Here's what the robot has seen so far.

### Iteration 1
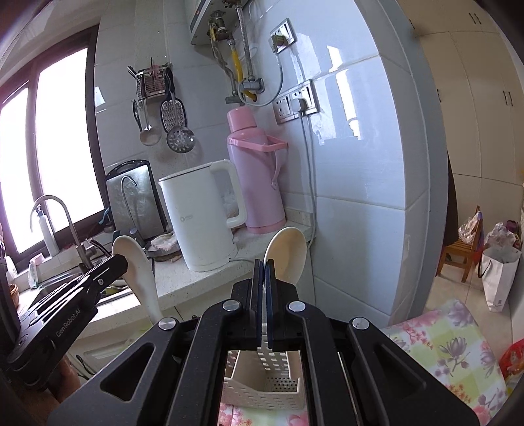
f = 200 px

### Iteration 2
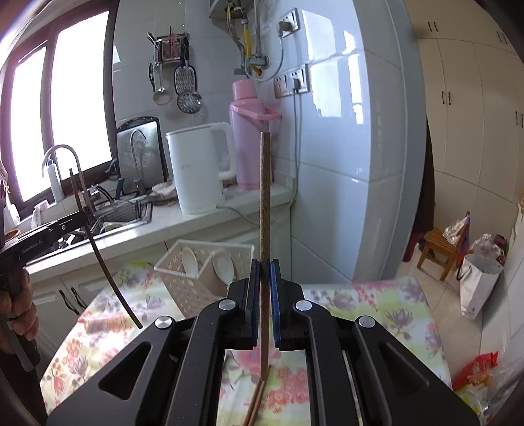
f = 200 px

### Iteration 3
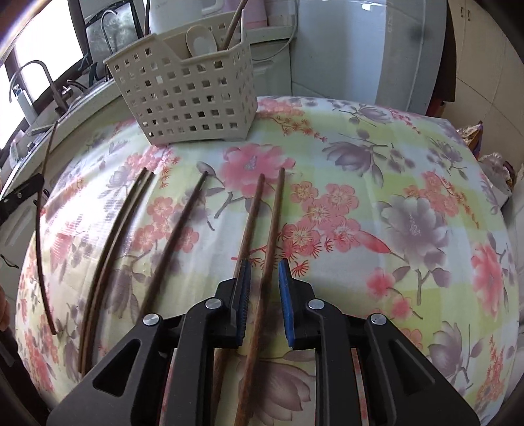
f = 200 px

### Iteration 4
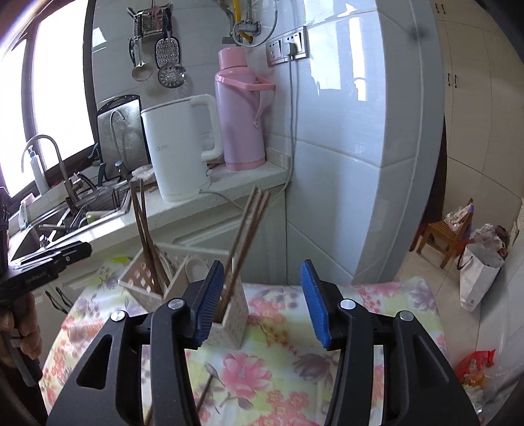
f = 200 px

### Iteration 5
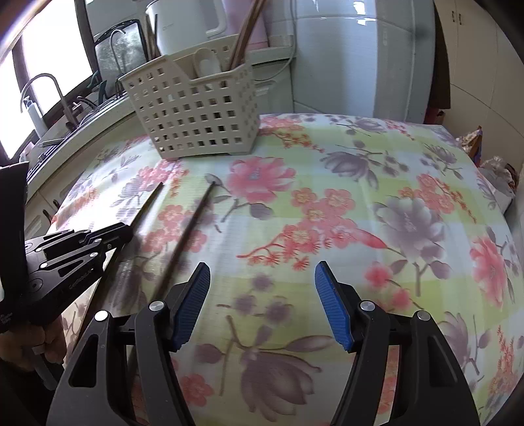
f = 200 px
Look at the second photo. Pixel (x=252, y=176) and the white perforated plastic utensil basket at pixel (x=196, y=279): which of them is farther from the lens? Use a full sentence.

Between the white perforated plastic utensil basket at pixel (x=196, y=279) and pixel (x=252, y=176), the one that lies farther from the camera is pixel (x=252, y=176).

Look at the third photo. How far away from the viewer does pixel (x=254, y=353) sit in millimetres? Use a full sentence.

From where the picture was taken, pixel (x=254, y=353) is about 110 mm away.

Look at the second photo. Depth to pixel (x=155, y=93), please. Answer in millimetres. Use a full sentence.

The distance between the camera and pixel (x=155, y=93) comes out to 640 mm.

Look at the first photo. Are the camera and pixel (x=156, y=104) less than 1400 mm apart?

Yes.

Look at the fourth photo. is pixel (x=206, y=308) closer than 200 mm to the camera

Yes.

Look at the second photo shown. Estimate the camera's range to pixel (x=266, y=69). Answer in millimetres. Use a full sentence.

Pixel (x=266, y=69) is at a depth of 600 mm.

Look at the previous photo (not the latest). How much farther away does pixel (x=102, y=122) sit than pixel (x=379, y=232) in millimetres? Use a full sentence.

The depth gap between pixel (x=379, y=232) and the farther pixel (x=102, y=122) is 210 mm.

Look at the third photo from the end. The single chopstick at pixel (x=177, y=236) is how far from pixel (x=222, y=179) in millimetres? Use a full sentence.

The real-world distance between pixel (x=222, y=179) and the single chopstick at pixel (x=177, y=236) is approximately 70 mm.

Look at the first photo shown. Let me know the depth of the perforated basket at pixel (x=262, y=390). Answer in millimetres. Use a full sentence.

The z-distance from the camera to the perforated basket at pixel (x=262, y=390) is 230 mm.

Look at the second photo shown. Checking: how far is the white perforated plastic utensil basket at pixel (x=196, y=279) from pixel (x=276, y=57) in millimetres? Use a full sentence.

The actual distance between the white perforated plastic utensil basket at pixel (x=196, y=279) and pixel (x=276, y=57) is close to 690 mm.

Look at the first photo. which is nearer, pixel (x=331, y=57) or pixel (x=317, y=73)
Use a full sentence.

Of pixel (x=317, y=73) and pixel (x=331, y=57), the one nearer the lens is pixel (x=331, y=57).

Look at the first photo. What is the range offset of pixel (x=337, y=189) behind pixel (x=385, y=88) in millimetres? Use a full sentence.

Subtracting the depth of pixel (x=385, y=88) from that of pixel (x=337, y=189) gives 212 mm.

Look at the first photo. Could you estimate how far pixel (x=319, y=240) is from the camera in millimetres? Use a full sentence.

From the lens, pixel (x=319, y=240) is about 605 mm away.

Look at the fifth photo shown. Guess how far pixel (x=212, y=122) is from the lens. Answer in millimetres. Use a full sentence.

The distance between the lens and pixel (x=212, y=122) is 211 mm.

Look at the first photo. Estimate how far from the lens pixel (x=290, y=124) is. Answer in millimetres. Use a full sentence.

The camera sees pixel (x=290, y=124) at a depth of 532 mm.

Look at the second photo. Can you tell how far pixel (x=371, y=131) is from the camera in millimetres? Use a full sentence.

The distance from the camera to pixel (x=371, y=131) is 360 mm.

